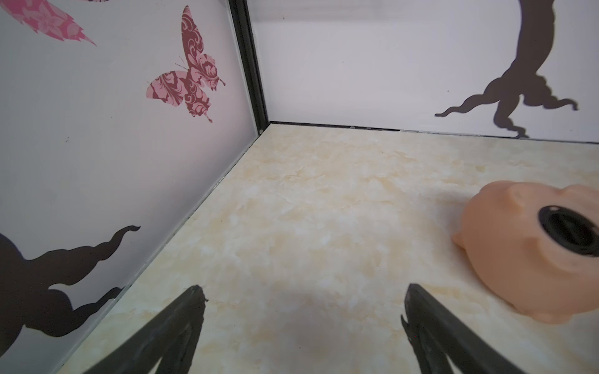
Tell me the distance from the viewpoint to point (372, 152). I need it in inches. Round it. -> Point (372, 152) sits about 18 in away.
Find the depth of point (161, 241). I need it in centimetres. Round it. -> The depth is 37 cm.
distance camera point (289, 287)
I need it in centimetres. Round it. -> 25 cm or so.
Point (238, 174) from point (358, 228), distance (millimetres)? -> Around 257 mm, point to point.
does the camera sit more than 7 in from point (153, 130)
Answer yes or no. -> yes
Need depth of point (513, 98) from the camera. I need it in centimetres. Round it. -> Point (513, 98) sits about 45 cm away.
